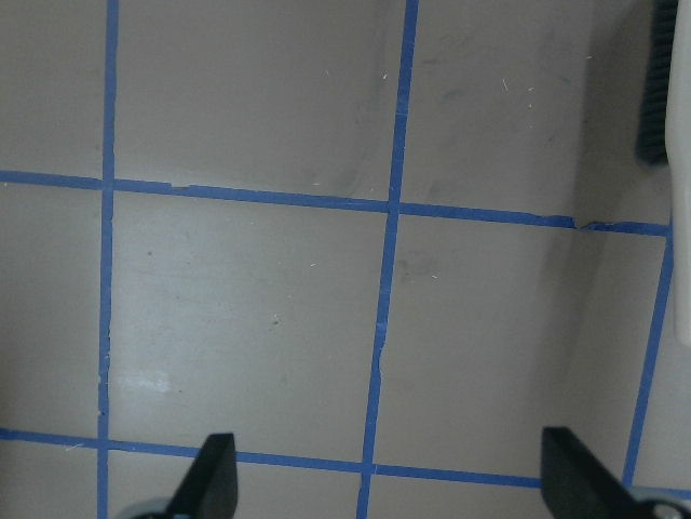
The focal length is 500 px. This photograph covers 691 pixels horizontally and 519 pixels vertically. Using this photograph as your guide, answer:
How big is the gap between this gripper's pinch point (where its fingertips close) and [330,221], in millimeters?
283

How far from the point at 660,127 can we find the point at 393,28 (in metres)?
0.23

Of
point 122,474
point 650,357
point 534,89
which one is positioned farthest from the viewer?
point 122,474

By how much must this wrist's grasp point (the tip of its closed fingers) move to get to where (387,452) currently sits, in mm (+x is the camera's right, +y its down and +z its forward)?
(24, 117, 297)

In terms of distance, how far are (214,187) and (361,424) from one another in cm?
24.6

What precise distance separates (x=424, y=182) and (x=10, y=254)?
1.200ft

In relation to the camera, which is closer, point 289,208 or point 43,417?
point 289,208

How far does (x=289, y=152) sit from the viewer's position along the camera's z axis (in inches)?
16.49

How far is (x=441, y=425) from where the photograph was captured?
453 mm

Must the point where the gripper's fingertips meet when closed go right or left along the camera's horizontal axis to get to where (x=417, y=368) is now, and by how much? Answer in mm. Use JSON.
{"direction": "right", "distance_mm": 50}

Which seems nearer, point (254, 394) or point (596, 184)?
point (596, 184)

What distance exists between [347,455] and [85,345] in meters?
0.26

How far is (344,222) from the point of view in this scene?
427 millimetres

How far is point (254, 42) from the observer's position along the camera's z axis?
1.333 ft

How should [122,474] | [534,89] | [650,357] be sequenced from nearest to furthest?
[534,89]
[650,357]
[122,474]

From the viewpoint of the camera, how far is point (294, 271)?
434mm

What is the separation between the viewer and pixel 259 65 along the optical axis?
1.341 feet

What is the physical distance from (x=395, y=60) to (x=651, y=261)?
27.5cm

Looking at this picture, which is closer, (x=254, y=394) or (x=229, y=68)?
(x=229, y=68)

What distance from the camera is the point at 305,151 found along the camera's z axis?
0.42 meters

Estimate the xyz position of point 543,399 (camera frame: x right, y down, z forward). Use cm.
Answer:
(17.5, 12.3, 44.7)

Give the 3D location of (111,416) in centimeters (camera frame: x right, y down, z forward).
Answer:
(-21.6, 14.3, 45.9)

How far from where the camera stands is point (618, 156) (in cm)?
41.4

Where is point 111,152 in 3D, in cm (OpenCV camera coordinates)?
(-19.8, -9.1, 42.2)

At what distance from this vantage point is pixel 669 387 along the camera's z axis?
1.452 feet

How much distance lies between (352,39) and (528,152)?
0.562ft

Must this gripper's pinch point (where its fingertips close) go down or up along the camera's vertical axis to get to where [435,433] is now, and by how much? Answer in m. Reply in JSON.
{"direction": "down", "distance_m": 0.098}
